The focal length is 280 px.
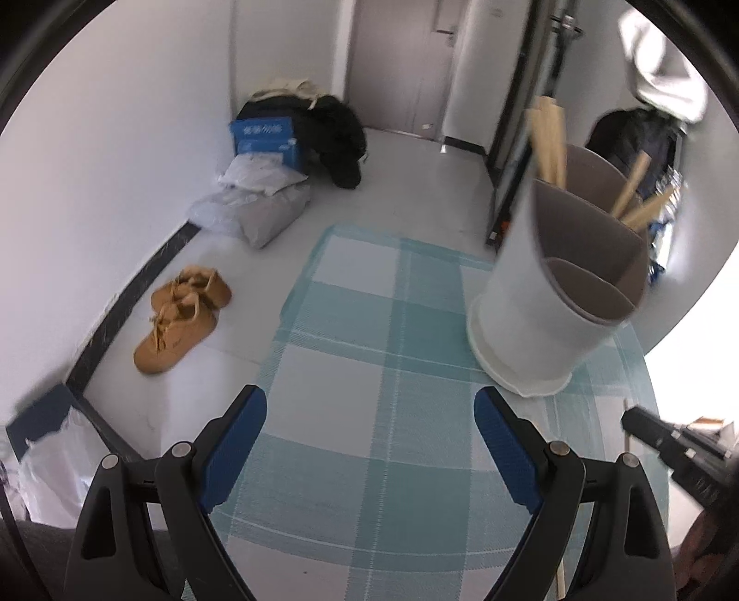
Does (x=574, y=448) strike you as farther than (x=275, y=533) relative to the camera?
Yes

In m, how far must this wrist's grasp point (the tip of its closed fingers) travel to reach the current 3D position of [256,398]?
0.052

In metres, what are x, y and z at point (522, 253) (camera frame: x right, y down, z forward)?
(0.094, -0.038, 0.153)

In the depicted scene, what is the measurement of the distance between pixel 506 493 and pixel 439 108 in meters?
2.471

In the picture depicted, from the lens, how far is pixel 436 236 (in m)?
1.082

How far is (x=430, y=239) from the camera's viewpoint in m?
1.066

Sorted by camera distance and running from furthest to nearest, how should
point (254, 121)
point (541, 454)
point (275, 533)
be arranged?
point (254, 121)
point (275, 533)
point (541, 454)

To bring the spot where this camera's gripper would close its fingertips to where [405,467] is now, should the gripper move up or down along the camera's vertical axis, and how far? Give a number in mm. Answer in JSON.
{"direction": "down", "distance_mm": 64}

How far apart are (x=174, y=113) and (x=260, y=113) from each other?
1.236 feet

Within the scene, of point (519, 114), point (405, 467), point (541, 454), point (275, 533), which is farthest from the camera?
point (519, 114)

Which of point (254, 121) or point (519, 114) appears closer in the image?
point (254, 121)

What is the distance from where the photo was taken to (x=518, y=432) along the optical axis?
3.05 inches

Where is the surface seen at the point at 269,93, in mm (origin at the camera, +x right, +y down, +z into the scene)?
(-422, -941, 884)

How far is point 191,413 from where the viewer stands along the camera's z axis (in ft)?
1.778

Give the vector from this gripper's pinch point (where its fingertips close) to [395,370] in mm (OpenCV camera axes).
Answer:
(20, 7, 80)

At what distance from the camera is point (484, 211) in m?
1.292

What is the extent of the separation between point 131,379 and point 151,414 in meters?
0.130

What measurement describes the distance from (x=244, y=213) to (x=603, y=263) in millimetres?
955

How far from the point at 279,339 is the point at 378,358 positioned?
0.255 ft

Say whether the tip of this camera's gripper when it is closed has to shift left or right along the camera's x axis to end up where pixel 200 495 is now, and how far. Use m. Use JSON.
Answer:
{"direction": "left", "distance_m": 0.043}

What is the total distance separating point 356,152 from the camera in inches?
43.82

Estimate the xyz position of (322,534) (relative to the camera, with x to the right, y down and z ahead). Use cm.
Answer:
(-2.7, 13.0, 13.0)

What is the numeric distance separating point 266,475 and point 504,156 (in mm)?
2074

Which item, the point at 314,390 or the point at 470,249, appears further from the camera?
the point at 470,249

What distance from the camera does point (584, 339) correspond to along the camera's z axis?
0.463 ft

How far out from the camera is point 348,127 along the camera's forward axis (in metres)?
1.007

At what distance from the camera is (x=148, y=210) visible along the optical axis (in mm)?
661
